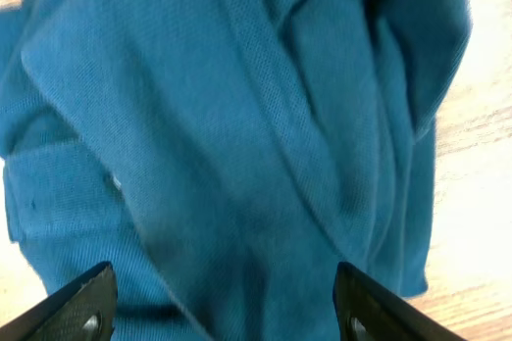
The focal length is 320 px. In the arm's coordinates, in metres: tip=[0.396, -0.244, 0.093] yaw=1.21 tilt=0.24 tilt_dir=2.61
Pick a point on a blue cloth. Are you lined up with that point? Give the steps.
Blue cloth: at (209, 116)
Going straight down, the gripper lands at: (222, 222)
Gap right in the picture ~ -0.005 m
Gap up in the picture ~ 0.045 m
Picture right, in the arm's axes = (cos(yaw), sin(yaw)) = (cos(1.21), sin(1.21)) = (0.353, 0.936)
Picture up, in the arm's axes = (-sin(yaw), cos(yaw)) = (-0.936, 0.353)
Move = gap right * picture right + gap up * picture up = -0.005 * (0.353, 0.936) + 0.045 * (-0.936, 0.353) = (-0.044, 0.011) m
New position = tip + move = (0.396, -0.244) + (-0.044, 0.011) = (0.352, -0.233) m
Distance to move = sqrt((-0.044)**2 + 0.011**2) = 0.045 m
Lined up (within 0.02 m)? 0.045 >= 0.02, so no
